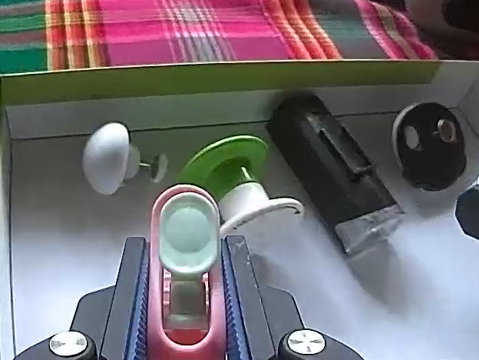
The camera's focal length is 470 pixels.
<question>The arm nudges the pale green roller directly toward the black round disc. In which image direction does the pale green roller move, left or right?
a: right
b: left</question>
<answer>a</answer>
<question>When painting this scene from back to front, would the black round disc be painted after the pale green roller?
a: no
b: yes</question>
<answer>a</answer>
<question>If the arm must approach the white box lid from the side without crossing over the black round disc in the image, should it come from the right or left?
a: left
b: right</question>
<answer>a</answer>
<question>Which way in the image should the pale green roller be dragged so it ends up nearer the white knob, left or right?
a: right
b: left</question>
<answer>b</answer>
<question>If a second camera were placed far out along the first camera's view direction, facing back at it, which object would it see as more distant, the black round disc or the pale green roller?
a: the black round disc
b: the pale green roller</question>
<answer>b</answer>
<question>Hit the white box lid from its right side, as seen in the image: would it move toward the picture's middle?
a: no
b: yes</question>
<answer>b</answer>
